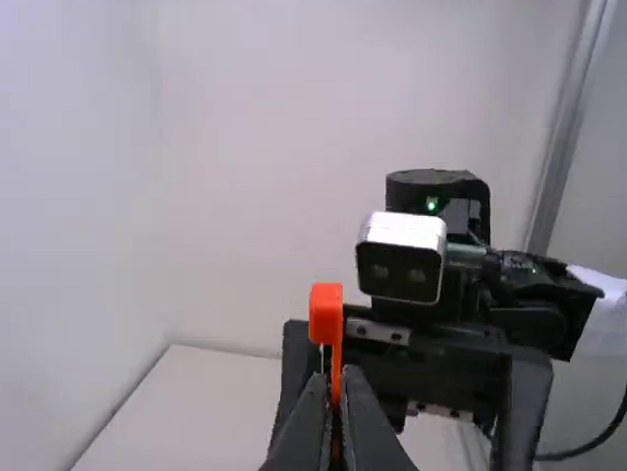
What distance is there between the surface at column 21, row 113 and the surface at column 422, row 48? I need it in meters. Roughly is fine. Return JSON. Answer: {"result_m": 0.64}
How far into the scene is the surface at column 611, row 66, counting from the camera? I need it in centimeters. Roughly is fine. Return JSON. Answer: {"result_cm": 73}
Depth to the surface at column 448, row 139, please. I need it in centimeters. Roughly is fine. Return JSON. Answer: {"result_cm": 82}
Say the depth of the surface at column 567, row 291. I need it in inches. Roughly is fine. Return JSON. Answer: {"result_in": 11}
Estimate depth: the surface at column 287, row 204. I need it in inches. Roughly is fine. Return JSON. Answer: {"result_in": 36}
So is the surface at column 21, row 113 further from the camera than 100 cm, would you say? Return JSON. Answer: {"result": false}
